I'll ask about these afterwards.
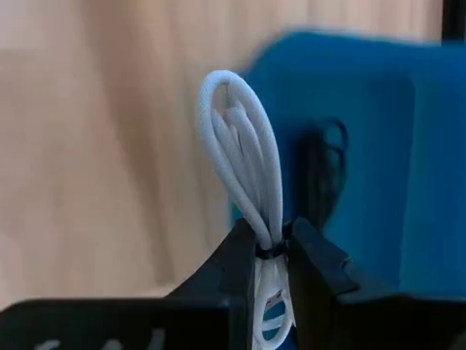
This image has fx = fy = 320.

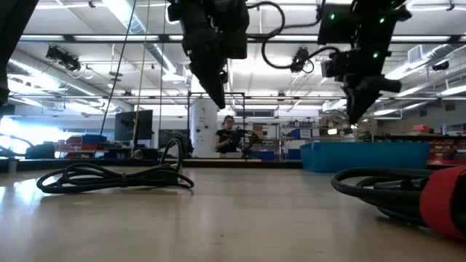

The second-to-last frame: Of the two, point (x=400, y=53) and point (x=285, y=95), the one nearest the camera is point (x=400, y=53).
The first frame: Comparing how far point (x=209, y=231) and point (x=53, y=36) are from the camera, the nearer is point (x=53, y=36).
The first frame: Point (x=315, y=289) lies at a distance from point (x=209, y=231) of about 14.7 cm.
